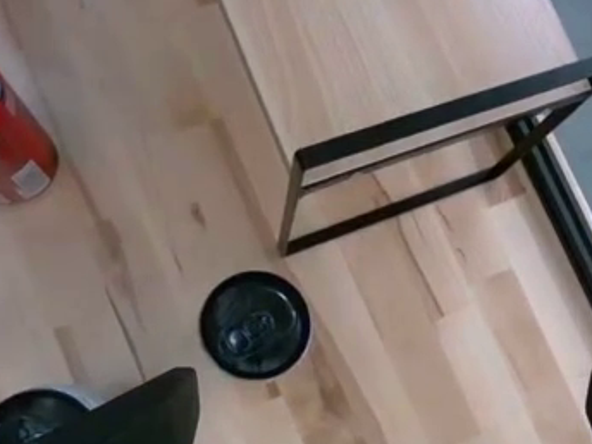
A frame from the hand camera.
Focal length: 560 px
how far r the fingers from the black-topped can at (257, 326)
17.8 cm
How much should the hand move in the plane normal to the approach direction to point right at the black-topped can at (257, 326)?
left: 5.8 cm, down: 5.4 cm
